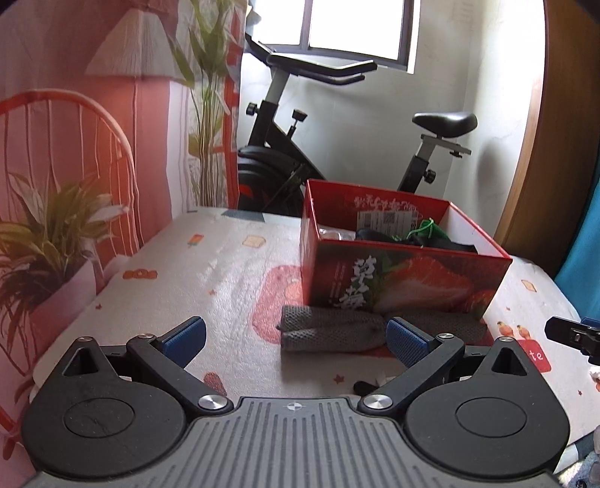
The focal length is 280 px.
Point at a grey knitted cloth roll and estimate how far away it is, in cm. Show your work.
Position in the image: (309, 329)
Opposite edges: (330, 352), (332, 309)
Apparent size = √((332 − 330)² + (352 − 309)²) = 43 px
Real size ≈ 5.4 cm
Distance from the camera = focal length × real size ÷ apparent size = 280 × 5.4 ÷ 43 = 35.2 cm
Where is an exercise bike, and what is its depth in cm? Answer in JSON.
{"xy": [273, 170], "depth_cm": 101.2}
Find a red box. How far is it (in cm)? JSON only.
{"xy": [384, 278], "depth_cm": 34.3}
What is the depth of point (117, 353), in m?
0.081
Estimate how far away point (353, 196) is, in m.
0.521
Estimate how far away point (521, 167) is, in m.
0.595
